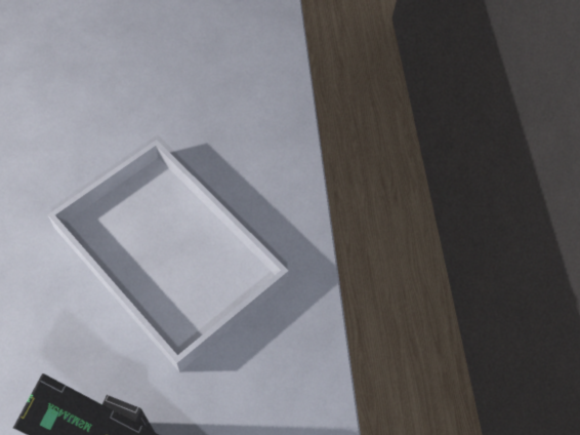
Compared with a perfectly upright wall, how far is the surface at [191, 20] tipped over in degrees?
90°.
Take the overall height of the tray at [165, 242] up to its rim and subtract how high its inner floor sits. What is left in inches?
0.9 inches.
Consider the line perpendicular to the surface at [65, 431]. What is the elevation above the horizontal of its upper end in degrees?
51°.
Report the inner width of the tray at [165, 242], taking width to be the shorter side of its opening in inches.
5.3 inches.
